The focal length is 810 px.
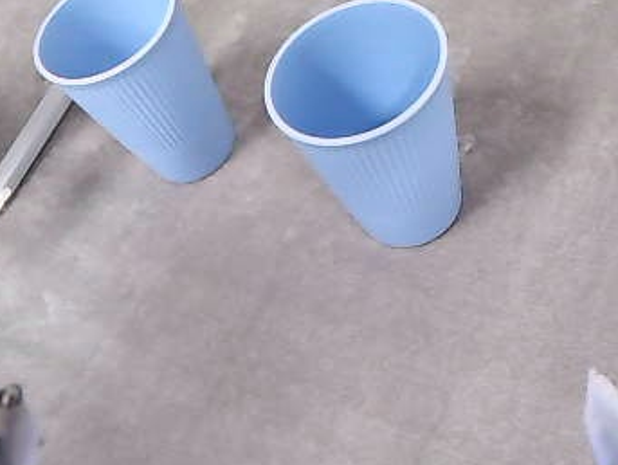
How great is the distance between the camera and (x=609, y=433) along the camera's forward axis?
0.351 feet

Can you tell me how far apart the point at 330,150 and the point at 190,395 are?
159 millimetres

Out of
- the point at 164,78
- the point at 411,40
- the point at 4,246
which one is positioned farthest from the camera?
the point at 4,246

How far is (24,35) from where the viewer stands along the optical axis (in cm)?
64.0

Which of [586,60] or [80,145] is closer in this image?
[586,60]

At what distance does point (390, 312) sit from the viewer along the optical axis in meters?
0.405

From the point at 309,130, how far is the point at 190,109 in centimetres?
9.1

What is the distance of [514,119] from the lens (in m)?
0.440

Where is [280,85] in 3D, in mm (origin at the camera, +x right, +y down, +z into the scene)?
(-13, -66, 368)

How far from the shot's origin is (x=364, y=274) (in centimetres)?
42.2

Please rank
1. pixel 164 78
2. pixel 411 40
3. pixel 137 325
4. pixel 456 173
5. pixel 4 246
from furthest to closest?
pixel 4 246, pixel 137 325, pixel 164 78, pixel 456 173, pixel 411 40

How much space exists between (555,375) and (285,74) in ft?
0.597

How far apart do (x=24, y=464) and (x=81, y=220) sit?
1.371 ft

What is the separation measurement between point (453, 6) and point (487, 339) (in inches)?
8.81

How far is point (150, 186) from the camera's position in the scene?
1.668 ft

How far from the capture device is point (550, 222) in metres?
0.400

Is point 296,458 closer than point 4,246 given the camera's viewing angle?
Yes

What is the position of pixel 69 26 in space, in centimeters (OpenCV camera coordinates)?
(-13.1, -11.3, 45.1)

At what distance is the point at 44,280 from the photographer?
0.497m

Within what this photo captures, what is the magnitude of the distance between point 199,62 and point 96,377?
182mm

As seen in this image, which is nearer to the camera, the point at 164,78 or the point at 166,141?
the point at 164,78

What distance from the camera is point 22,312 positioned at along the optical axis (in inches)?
19.24

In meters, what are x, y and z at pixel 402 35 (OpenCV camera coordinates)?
(0.043, -0.090, 0.371)
